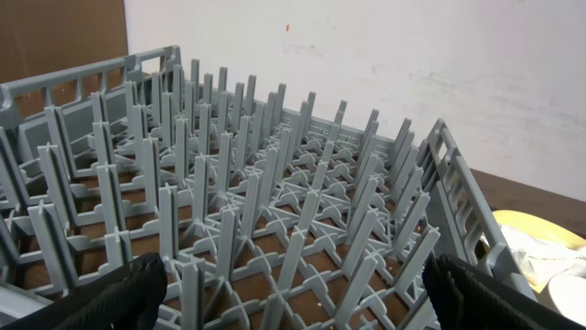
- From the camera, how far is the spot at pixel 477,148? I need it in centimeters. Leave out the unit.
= 56.5
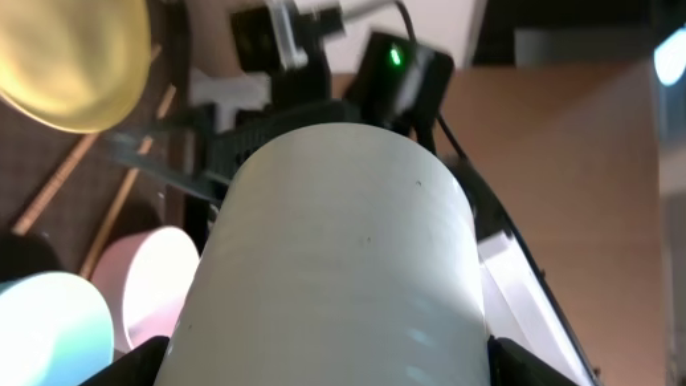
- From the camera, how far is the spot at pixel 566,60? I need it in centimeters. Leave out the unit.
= 98.0
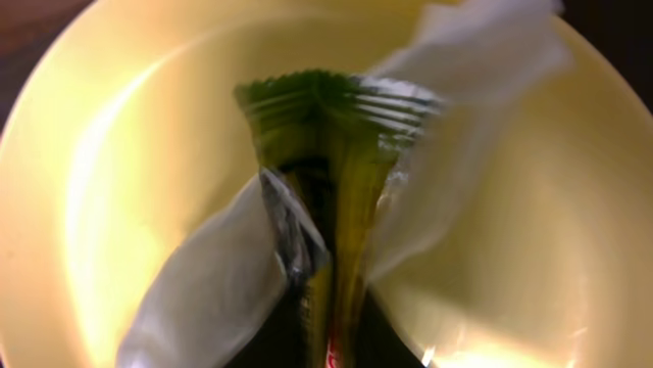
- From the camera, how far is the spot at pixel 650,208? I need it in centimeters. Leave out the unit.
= 7.8
